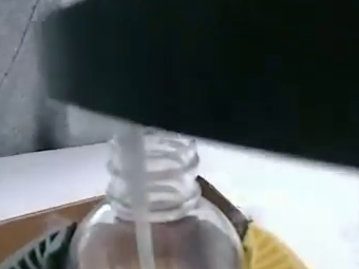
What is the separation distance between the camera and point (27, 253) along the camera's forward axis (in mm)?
103

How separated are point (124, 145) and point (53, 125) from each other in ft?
1.462

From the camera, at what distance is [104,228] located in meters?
0.104

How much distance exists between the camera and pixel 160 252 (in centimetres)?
10.0

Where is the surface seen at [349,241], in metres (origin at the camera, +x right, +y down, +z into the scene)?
(0.117, 0.075, 0.344)

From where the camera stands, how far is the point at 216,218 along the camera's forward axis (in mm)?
110

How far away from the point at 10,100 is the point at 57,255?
41.2cm

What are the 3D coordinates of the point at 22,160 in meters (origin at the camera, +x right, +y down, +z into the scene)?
(-0.150, 0.025, 0.444)

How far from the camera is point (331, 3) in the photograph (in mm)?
57

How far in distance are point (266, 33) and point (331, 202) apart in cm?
35.3

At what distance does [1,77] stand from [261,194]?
281 millimetres

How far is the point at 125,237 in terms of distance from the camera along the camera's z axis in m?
0.101

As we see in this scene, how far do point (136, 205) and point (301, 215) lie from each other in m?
0.292

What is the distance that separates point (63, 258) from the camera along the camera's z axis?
108 mm

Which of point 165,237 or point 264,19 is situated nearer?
point 264,19

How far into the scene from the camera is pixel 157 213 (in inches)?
3.92

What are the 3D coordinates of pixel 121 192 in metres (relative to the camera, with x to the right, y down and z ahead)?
(-0.012, 0.012, 0.099)

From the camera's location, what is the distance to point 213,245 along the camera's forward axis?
0.105 m

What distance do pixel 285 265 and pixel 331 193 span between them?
0.317m
